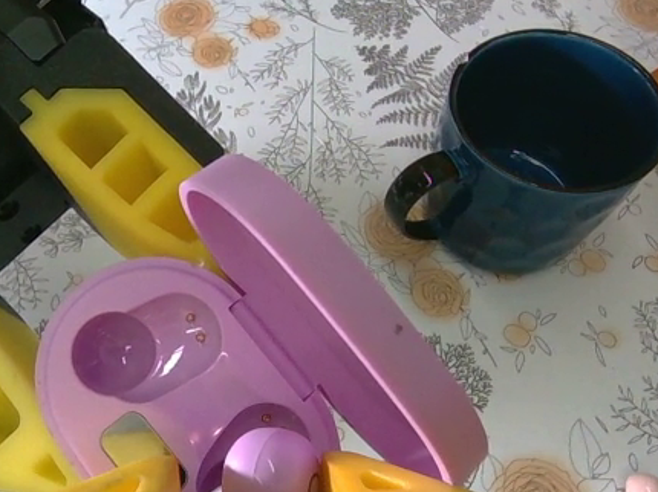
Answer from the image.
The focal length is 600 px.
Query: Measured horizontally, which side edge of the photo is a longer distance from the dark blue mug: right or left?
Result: Left
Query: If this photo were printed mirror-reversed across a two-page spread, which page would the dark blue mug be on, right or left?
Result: Left
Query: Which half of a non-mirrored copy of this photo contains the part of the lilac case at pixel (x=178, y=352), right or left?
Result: Left
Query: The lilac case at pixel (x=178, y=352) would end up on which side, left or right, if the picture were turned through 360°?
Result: Left
